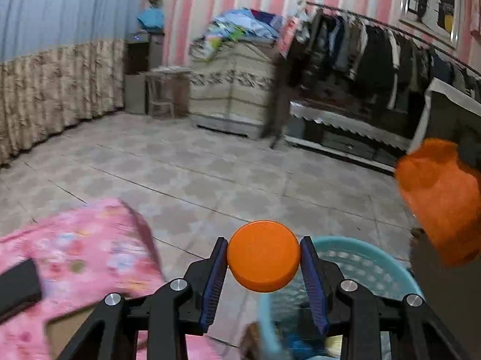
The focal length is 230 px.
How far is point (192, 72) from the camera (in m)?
1.804
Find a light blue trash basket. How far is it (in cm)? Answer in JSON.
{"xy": [380, 259], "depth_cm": 31.5}
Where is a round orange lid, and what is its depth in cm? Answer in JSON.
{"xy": [263, 255], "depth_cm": 11.0}
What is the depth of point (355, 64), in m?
1.408
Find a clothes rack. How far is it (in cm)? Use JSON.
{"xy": [390, 52], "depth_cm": 129.1}
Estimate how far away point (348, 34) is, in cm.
131.6
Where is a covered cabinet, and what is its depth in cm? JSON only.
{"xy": [234, 81], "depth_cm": 173.9}
